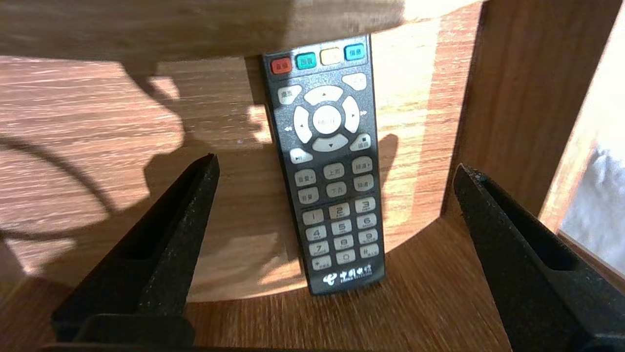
Question: Does pixel (138, 44) or pixel (305, 211) sit farther from the camera?
Answer: Pixel (305, 211).

Question: Range to the black remote at (326, 166)?
Answer: 15.8 cm.

Question: So how far away from us is pixel (408, 218) in this picture?
Answer: 21.1 cm.

Question: Of the two, pixel (518, 76) and pixel (62, 221), which is closest to the camera?
Answer: Pixel (518, 76).

Question: Estimate how far from the lens pixel (502, 149) is.
Answer: 15.6 cm.

Question: I'd like the distance from the camera to pixel (252, 202).
Answer: 18.1 cm.

Question: What distance is there between pixel (408, 218) and the black remote at (326, 166)?
Answer: 8.3 cm.

